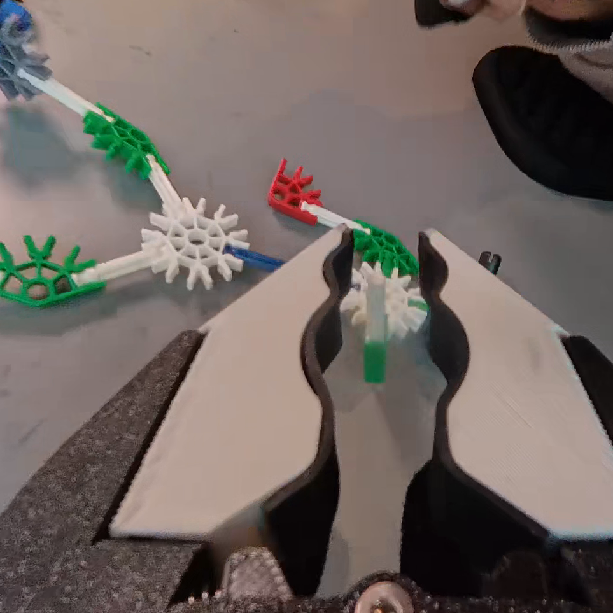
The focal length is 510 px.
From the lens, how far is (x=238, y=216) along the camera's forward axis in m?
0.22

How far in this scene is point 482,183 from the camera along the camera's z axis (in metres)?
0.28

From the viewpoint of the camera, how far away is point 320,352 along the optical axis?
0.340 ft

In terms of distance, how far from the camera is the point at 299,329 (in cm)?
9.9

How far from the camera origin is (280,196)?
238mm

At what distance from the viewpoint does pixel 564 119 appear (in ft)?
0.98

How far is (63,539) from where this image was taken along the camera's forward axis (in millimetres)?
70

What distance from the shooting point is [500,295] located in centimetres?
10.2

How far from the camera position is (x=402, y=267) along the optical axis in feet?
0.74
